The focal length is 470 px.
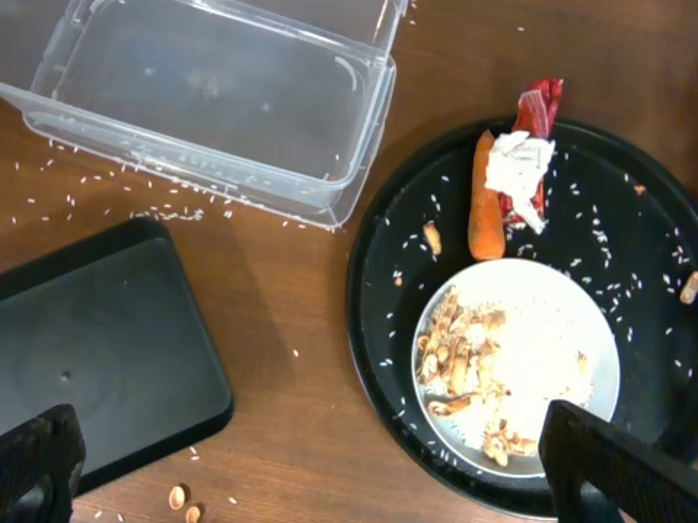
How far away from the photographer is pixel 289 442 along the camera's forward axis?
0.405 meters

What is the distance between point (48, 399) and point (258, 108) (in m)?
0.319

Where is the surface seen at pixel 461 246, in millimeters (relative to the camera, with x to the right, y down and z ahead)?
(104, -14, 451)

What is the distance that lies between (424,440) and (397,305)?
0.119m

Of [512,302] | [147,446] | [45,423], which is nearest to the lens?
[45,423]

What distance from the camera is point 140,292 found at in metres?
0.404

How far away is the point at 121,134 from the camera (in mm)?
352

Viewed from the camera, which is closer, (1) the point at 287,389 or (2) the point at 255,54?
(1) the point at 287,389

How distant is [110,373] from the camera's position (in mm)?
390

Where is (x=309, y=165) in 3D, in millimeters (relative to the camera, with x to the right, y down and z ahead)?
(-38, -91, 446)

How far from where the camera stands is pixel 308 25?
46.5cm

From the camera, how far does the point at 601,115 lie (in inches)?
19.73

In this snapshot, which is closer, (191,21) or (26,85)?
(26,85)

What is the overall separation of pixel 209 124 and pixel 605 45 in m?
0.422

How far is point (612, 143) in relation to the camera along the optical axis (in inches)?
18.68

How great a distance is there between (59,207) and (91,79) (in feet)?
0.419

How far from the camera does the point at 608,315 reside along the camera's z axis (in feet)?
1.503

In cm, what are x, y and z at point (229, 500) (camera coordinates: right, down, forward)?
(-10.1, 20.1, 39.0)

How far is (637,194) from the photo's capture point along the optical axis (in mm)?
483

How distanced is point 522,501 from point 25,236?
494mm

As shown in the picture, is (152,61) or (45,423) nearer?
(45,423)

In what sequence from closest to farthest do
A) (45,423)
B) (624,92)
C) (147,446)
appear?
1. (45,423)
2. (147,446)
3. (624,92)

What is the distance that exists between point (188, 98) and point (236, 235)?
142mm
